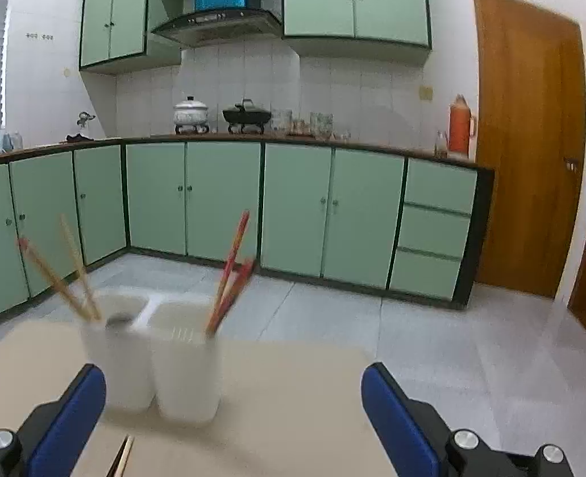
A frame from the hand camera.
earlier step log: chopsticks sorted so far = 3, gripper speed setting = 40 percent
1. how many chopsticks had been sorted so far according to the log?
the log says 3 chopsticks had been sorted so far.
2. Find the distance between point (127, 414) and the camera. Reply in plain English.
Point (127, 414) sits about 1.0 ft away.
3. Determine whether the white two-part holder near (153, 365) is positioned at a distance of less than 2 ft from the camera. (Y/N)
Y
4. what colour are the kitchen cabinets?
pale green
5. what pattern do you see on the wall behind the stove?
a grid of square tiles
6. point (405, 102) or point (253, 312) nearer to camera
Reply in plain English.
I'd say point (253, 312).
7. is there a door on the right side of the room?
yes, there is
